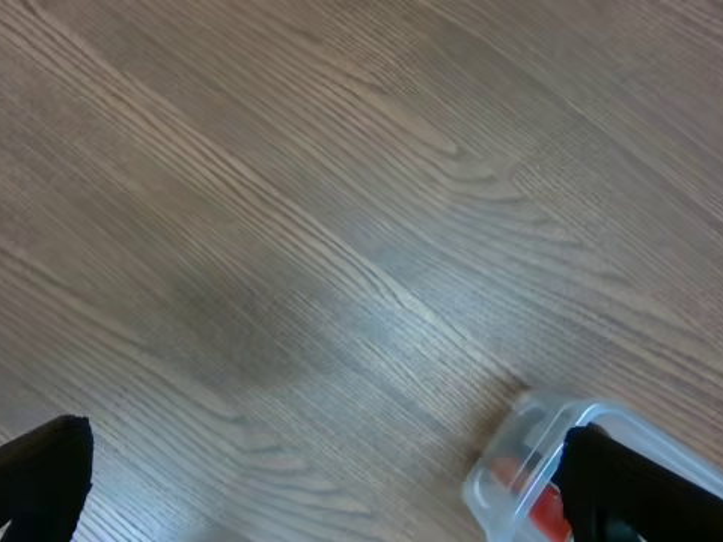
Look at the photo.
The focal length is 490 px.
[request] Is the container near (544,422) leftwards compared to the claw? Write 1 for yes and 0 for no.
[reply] 0
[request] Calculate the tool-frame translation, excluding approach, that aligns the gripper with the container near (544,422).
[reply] The in-plane displacement from the gripper axis to the container near (544,422) amounts to 7.2 inches right and 8.6 inches down.
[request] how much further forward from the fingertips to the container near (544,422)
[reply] In the pointing direction, the distance still to close between the jaws and the container near (544,422) is 9.4 inches.
